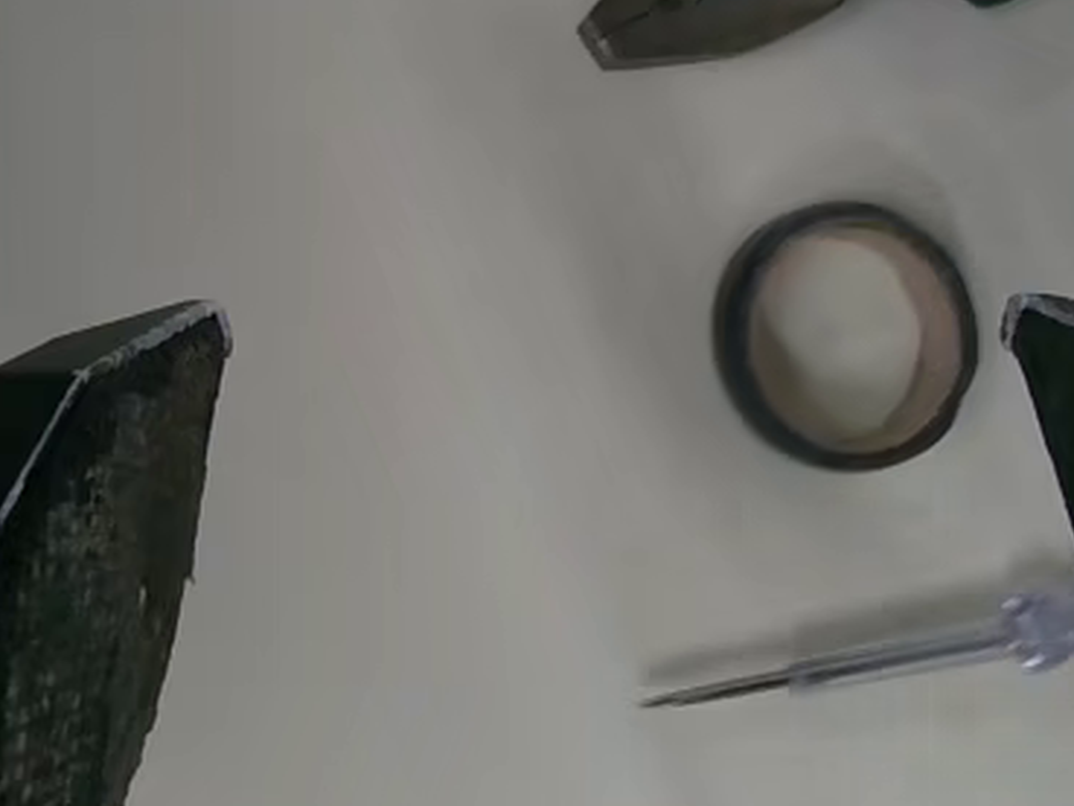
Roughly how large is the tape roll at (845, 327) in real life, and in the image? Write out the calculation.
Physical size: about 4.4 cm
Opposite edges: (845, 202), (845, 469)
Size in pixels = 469 - 202 = 267 px
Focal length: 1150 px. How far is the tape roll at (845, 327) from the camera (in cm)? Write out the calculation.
Depth = focal length * physical size / size in pixels = 1150 * 4.4 / 267 = 19.0 cm
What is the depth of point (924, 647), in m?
0.184
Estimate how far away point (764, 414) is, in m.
0.185
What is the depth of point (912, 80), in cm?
19.1
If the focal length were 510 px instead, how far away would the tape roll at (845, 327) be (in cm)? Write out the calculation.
Depth = focal length * physical size / size in pixels = 510 * 4.4 / 267 = 8.4 cm
